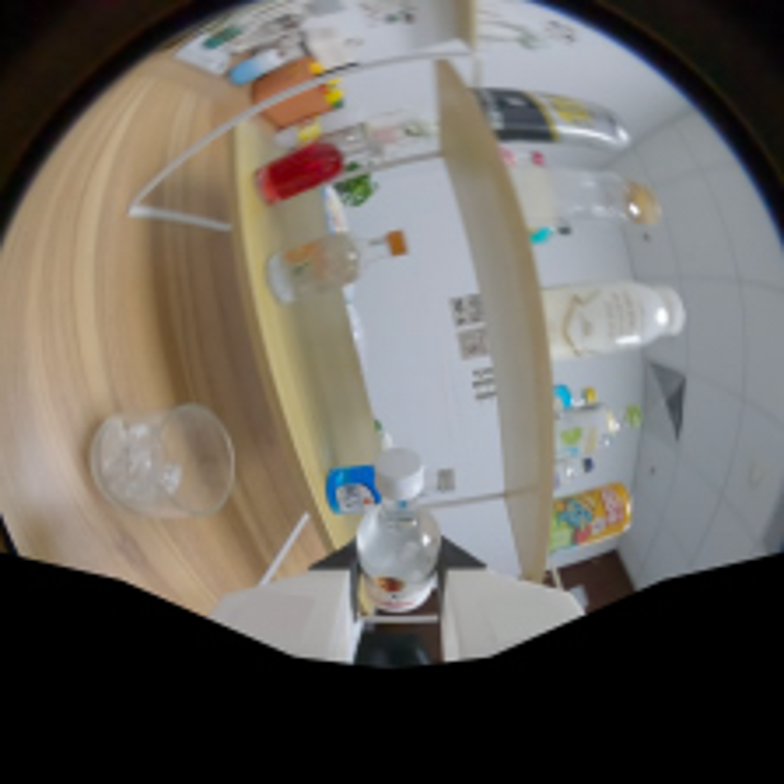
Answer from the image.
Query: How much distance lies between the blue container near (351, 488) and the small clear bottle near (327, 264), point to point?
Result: 161 mm
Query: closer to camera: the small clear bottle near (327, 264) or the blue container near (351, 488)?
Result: The small clear bottle
